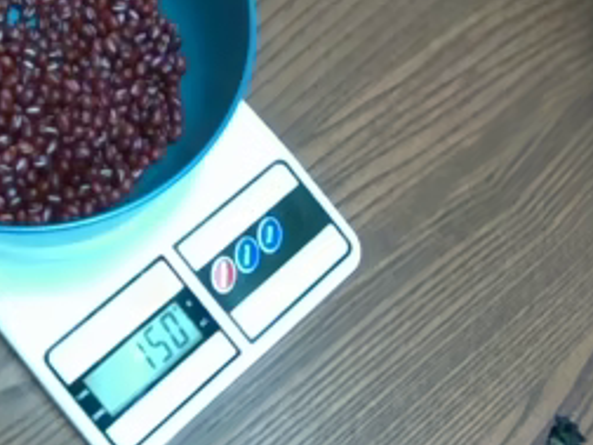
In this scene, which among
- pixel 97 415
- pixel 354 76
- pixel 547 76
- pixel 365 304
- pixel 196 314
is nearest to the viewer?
pixel 97 415

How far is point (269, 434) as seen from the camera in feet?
1.134

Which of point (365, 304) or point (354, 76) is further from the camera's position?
point (354, 76)

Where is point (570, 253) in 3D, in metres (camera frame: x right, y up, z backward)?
(0.136, -0.015, -0.415)

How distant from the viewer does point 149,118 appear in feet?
1.030

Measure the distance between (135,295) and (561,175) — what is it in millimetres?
237

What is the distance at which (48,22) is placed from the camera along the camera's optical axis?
1.024ft

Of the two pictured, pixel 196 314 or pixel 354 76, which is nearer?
pixel 196 314

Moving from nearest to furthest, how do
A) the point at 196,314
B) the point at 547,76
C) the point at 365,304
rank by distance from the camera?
the point at 196,314, the point at 365,304, the point at 547,76

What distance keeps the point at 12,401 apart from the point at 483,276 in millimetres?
232

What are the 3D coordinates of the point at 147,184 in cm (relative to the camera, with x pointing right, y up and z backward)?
(-6.1, 1.5, -30.5)

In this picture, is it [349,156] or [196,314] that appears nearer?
[196,314]

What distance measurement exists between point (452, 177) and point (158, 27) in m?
0.172

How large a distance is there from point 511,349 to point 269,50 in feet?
0.623

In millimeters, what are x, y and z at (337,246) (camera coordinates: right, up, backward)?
(17, -11, -362)

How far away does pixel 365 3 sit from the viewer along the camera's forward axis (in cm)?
42.1

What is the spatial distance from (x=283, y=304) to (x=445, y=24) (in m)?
0.188

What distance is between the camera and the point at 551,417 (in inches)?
15.29

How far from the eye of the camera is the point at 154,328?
12.74 inches

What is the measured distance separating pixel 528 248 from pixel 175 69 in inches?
7.98

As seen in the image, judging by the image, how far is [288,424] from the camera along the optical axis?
1.146 feet

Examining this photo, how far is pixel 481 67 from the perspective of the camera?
430 mm

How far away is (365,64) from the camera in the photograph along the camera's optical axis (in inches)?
16.16
